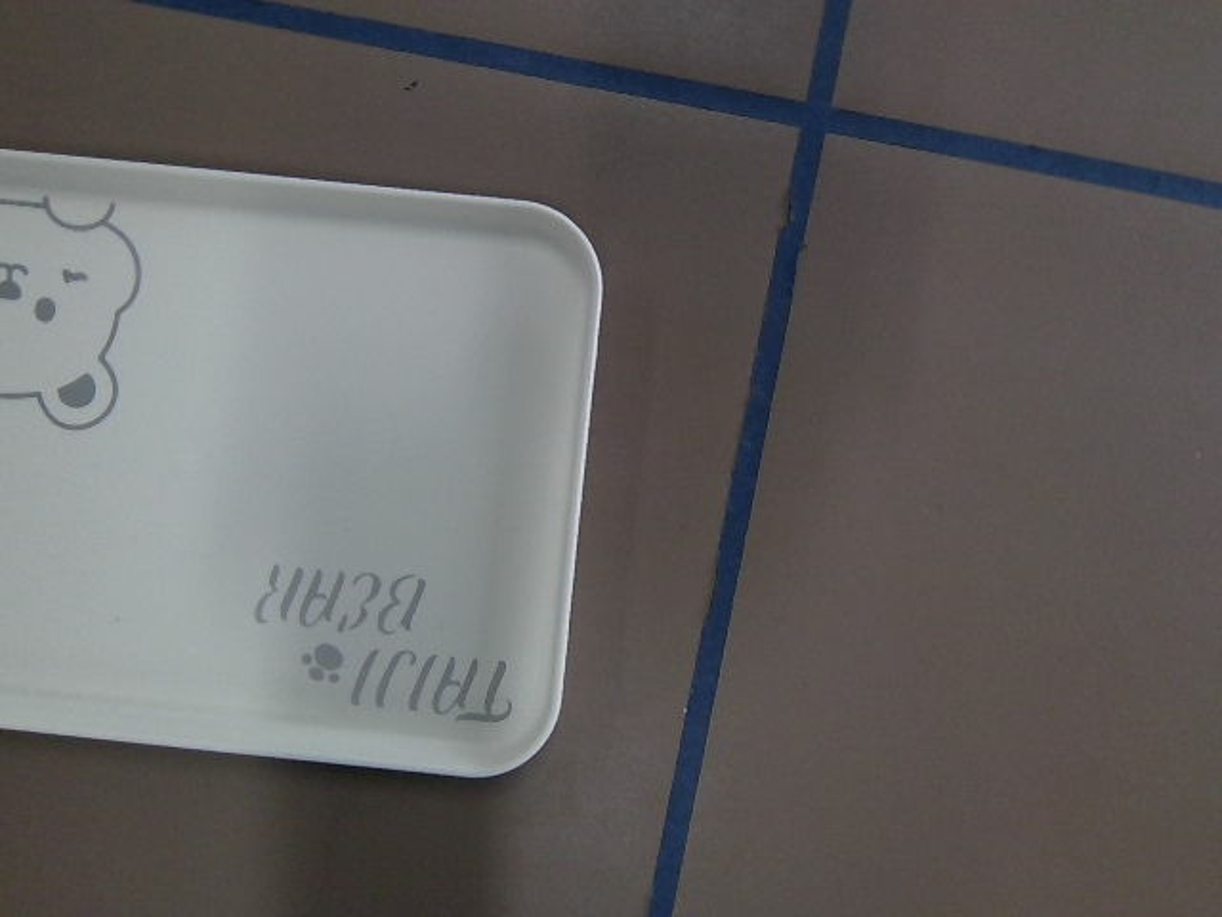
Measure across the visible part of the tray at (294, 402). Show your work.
Real span ≈ 22.5 cm
Edges: (248, 754), (305, 181)
Apparent span = √((305 − 248)² + (754 − 181)²) = 576 px
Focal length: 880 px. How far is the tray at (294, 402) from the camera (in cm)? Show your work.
Distance from the camera = focal length × real span / apparent span = 880 × 22.5 / 576 = 34.4 cm
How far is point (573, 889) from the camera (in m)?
0.354
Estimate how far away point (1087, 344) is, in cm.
35.2
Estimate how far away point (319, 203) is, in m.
0.346
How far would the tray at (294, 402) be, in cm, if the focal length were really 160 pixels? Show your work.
Distance from the camera = focal length × real span / apparent span = 160 × 22.5 / 576 = 6.2 cm
